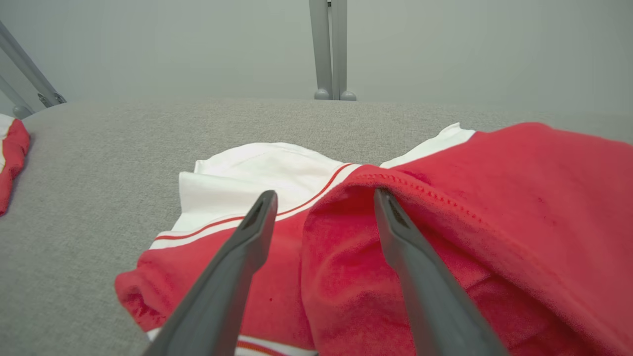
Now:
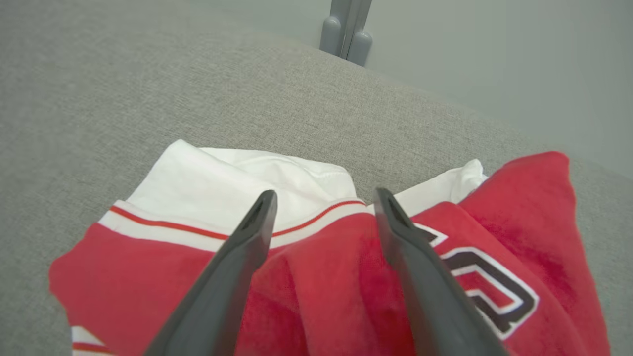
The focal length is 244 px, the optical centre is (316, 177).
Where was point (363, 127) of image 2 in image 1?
[365, 125]
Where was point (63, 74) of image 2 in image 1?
[141, 143]
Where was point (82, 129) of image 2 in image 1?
[161, 167]
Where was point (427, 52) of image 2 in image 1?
[402, 90]
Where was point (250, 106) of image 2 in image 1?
[277, 131]
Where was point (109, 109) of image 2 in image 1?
[178, 153]
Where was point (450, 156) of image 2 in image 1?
[441, 127]
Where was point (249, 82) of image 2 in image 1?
[273, 120]
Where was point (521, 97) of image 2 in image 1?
[495, 98]
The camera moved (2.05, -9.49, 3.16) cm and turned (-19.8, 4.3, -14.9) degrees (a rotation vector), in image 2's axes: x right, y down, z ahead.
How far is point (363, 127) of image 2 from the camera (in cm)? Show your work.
Same point in image 1: (365, 125)
Lens distortion: small
With the camera's turn undone = (365, 125) rotated by (19.8, -4.3, 14.9) degrees = (377, 43)
Disparity in y = 43 − 127 = -84 px
Pixels from centre = 43 − 177 = -134 px
Depth = (focal length × move down − pixels from centre × move ahead) / disparity = (244 × (-9.49) − (-134) × 3.16) / (-84) = (-2315.56 − (-423.44)) / (-84) = -1892.12 / (-84) = 22.5 cm
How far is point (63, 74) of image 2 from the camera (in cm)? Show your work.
Same point in image 1: (141, 143)
Lens distortion: too large to triangulate
Depth by eye ≈ 19.6 cm
